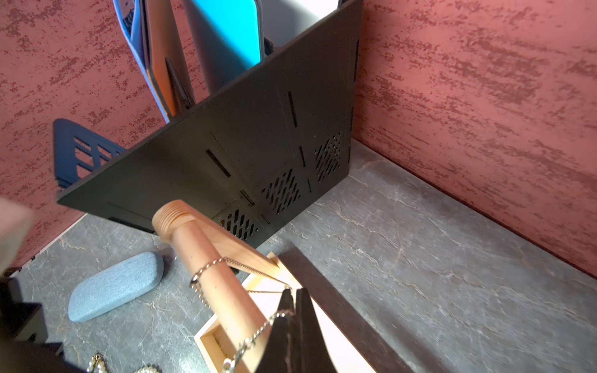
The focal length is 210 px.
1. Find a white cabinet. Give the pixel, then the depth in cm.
White cabinet not found
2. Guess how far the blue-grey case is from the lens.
Roughly 34.4 cm
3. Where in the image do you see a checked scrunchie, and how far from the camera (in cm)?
No checked scrunchie visible
